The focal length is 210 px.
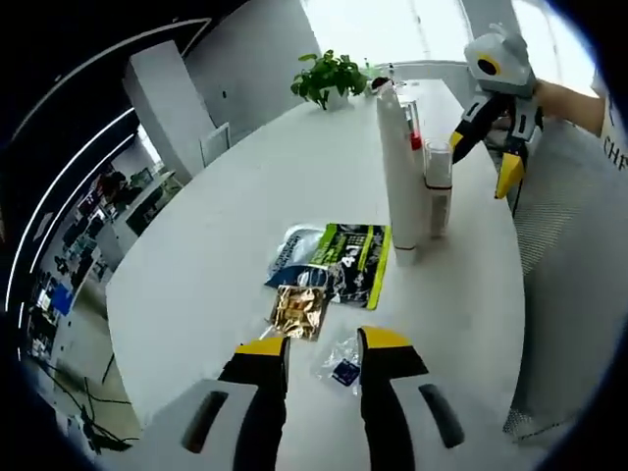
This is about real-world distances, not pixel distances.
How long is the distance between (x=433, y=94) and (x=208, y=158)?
1286 mm

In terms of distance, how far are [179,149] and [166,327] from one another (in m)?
2.61

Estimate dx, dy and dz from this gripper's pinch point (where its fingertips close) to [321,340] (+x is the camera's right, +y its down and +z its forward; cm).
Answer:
(0.5, 5.9, 7.0)

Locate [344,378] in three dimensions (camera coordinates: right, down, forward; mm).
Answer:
(24, 133, 158)

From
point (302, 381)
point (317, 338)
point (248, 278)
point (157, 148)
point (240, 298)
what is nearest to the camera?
point (302, 381)

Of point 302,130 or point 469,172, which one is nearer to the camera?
point 469,172

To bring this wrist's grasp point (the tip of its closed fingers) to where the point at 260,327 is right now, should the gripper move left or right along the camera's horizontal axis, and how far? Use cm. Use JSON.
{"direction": "left", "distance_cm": 6.8}

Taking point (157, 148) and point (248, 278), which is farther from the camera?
point (157, 148)

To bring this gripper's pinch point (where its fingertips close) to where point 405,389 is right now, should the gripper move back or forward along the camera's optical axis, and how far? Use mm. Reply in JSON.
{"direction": "back", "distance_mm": 72}

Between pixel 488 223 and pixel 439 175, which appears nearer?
pixel 439 175

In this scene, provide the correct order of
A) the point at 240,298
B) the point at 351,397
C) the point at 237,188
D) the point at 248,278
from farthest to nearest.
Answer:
the point at 237,188 > the point at 248,278 > the point at 240,298 > the point at 351,397

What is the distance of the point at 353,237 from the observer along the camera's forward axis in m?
0.28

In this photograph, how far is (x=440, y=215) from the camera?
198 mm

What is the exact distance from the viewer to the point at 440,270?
0.663ft

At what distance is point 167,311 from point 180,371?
0.14 metres

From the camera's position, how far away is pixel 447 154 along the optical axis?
0.15 m

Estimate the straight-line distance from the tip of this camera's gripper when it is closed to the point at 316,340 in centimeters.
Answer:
9.4

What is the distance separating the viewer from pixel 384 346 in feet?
0.28

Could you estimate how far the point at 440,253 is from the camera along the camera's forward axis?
216 millimetres

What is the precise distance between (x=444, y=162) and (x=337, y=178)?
26.3 centimetres

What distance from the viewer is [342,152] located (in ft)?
1.58

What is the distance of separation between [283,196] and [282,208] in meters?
0.04

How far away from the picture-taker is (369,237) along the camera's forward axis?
0.27 m

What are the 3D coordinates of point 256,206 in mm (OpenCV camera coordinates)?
(-133, -61, 430)

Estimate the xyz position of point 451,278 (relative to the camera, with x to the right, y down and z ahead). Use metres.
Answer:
(0.146, 0.047, 0.190)

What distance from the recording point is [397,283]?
21.2 cm

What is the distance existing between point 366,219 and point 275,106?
112.90 inches
